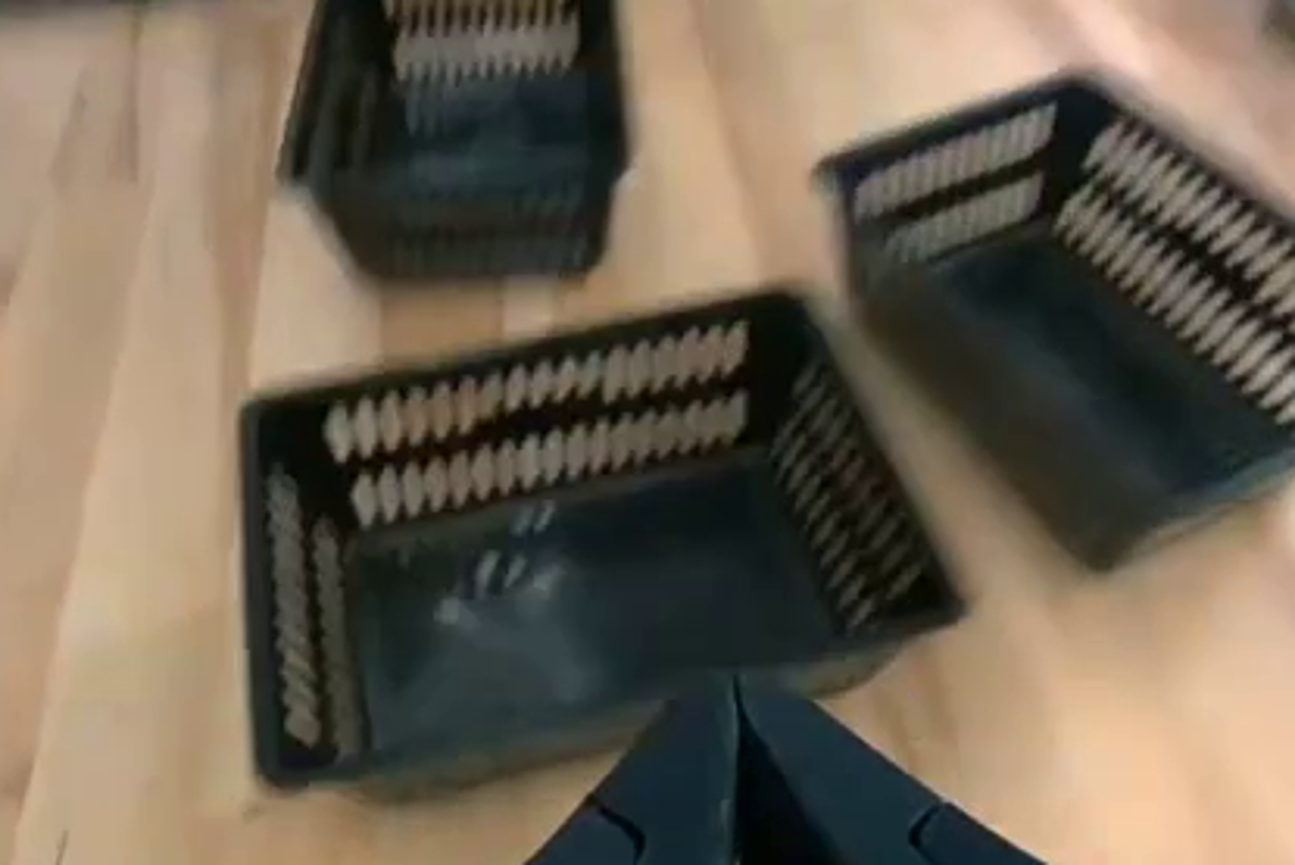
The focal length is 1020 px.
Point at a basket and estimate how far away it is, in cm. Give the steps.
Pixel: (1162, 345)
Edge pixels: (967, 426), (1241, 184)
Size in the image = √((1241 - 967)² + (426 - 184)²) = 366 px
Real size ≈ 11.5 cm
Depth = focal length · real size / size in the image = 1020 · 11.5 / 366 = 32.0 cm
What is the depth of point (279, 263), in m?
0.372
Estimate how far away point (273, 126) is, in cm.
42.3
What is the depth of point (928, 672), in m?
0.272
